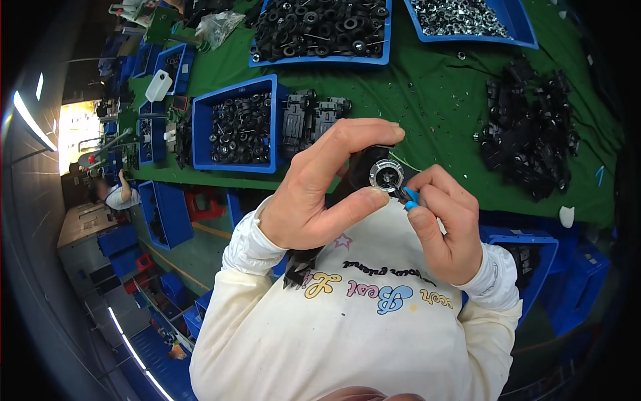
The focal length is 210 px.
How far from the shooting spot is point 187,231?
1677 mm

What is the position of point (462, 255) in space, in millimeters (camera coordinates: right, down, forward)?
(128, 53, 143)

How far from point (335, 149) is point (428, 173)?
104 mm

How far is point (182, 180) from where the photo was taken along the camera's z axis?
44.48 inches

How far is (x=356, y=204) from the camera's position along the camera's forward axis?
0.149 meters

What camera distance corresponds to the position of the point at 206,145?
922 mm

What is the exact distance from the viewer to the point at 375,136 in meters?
0.129

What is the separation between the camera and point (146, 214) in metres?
1.768

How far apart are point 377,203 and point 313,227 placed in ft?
0.176

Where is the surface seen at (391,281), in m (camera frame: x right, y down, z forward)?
(0.088, 0.101, 0.217)

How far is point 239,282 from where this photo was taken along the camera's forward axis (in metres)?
0.283

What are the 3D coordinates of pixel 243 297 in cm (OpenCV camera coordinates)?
(-10.9, 15.1, 26.8)

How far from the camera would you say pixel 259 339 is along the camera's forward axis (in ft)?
0.574

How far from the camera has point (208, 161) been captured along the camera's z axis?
0.883 m

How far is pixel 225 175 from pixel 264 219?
83.0 cm
